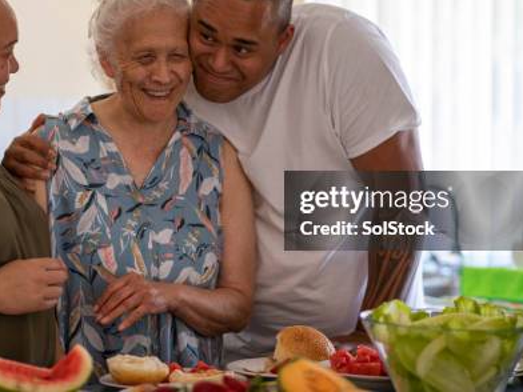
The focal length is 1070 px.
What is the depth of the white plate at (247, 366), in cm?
190.0
